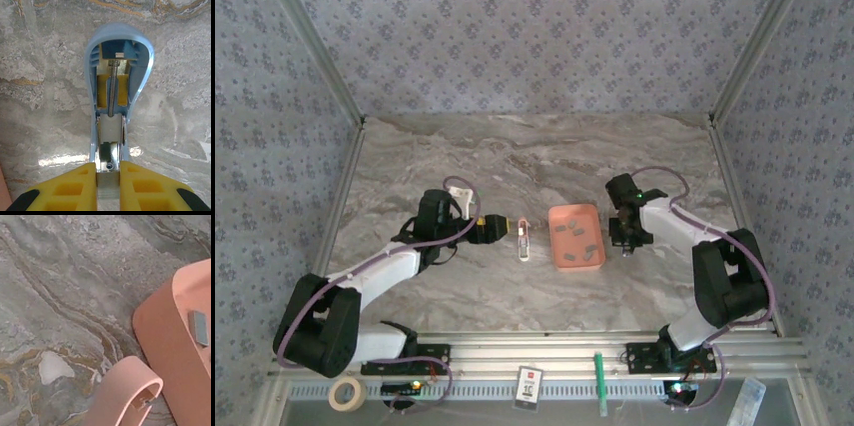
Taking depth into account, pixel (16, 336) and the tray at pixel (186, 412) are 11.0 cm apart.
Taking depth into account, pixel (5, 237) and pixel (194, 291) are 14.9 cm apart.
Taking depth into account, pixel (75, 216) and pixel (179, 420) are 14.6 cm apart.
Taking depth into account, pixel (28, 389) and pixel (18, 224) are 9.9 cm apart.
